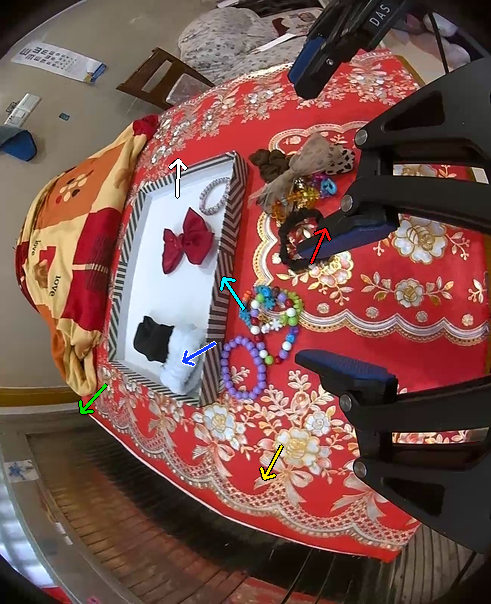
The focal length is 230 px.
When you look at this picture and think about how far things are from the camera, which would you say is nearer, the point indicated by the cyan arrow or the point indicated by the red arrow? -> point indicated by the red arrow
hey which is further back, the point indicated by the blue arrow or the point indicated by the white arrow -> point indicated by the white arrow
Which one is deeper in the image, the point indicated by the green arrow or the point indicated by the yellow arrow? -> point indicated by the green arrow
